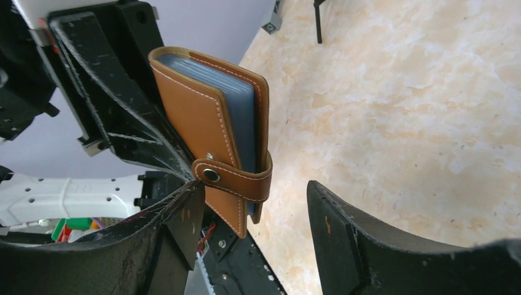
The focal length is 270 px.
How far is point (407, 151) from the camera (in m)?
0.298
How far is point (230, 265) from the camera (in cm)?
44.3
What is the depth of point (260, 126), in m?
0.131
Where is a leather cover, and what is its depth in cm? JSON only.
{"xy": [194, 102], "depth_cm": 12.6}
